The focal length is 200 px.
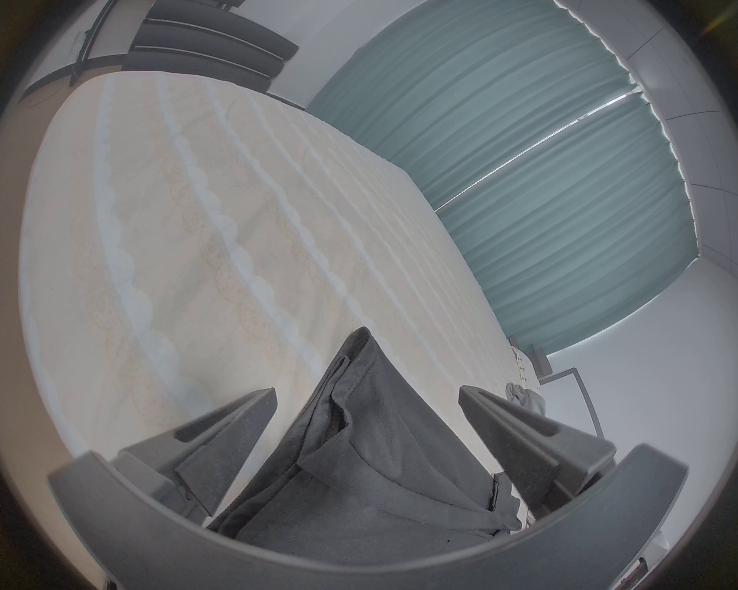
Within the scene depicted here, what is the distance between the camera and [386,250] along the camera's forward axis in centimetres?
33.4

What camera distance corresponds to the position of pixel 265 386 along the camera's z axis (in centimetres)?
11.0

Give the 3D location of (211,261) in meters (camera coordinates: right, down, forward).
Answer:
(-0.107, -0.023, 0.114)

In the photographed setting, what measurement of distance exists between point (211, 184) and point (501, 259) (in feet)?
5.79

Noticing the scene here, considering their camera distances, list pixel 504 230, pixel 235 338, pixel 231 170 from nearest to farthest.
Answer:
pixel 235 338 → pixel 231 170 → pixel 504 230

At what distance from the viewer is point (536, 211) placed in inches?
45.61

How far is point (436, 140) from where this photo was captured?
128.1cm

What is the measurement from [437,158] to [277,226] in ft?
5.45

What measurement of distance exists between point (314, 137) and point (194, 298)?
1.359 feet

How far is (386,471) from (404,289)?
0.25 metres

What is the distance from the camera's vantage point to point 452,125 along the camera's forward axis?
46.63 inches

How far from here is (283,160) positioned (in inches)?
8.97

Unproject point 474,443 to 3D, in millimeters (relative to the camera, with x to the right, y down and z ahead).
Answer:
(181, 252, 266)

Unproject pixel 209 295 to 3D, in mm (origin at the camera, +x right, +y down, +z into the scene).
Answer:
(-101, 0, 106)

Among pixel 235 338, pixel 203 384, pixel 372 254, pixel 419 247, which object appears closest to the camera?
pixel 203 384

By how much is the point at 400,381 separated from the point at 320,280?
0.425 feet

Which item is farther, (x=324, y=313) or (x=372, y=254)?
(x=372, y=254)

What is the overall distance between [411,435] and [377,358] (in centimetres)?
8.7

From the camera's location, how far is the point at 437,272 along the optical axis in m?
0.51

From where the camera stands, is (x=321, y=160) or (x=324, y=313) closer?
(x=324, y=313)

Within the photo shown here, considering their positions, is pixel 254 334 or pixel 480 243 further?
pixel 480 243

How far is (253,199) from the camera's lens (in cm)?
16.2

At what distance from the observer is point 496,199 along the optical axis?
1.26 metres
